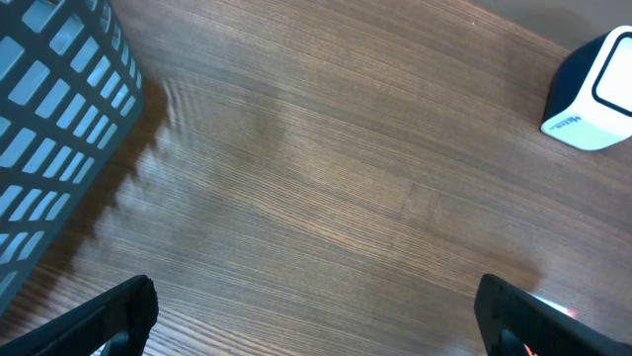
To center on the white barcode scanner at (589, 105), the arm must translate right.
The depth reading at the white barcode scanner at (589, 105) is 0.37 m.
